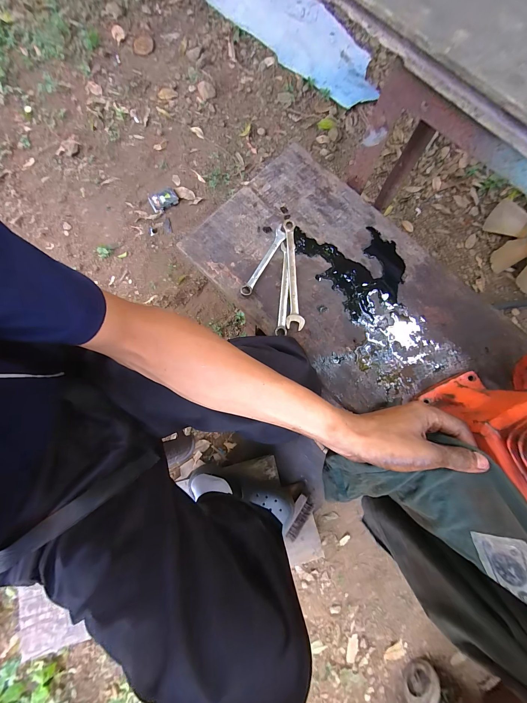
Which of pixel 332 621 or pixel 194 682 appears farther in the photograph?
pixel 332 621

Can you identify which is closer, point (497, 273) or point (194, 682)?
point (194, 682)

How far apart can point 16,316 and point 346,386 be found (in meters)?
0.385

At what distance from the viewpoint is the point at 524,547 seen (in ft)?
0.671

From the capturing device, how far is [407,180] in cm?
95.4

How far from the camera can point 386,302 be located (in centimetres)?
42.5

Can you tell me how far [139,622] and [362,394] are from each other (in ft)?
1.191

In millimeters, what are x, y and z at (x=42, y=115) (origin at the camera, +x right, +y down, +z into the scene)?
(-791, -846, 939)

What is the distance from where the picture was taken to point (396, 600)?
72.5 cm

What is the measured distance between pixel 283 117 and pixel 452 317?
1033 millimetres

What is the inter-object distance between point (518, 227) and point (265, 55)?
43.86 inches

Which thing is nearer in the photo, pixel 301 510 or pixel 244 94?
pixel 301 510

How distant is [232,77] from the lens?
1011mm

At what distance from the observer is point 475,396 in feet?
1.141

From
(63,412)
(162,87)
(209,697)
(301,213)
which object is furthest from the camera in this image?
(162,87)

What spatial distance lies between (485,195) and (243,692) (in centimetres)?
134.0

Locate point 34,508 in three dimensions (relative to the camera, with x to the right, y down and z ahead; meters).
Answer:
(-0.265, 0.182, 0.304)

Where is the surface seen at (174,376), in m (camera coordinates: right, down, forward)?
(-0.092, 0.025, 0.270)

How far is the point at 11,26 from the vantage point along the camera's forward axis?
3.119 ft

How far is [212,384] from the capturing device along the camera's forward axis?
0.264 metres

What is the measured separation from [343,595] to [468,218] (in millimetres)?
1269

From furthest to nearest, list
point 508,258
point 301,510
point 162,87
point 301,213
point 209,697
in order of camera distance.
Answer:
point 162,87 → point 508,258 → point 301,510 → point 301,213 → point 209,697

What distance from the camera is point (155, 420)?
0.392 meters
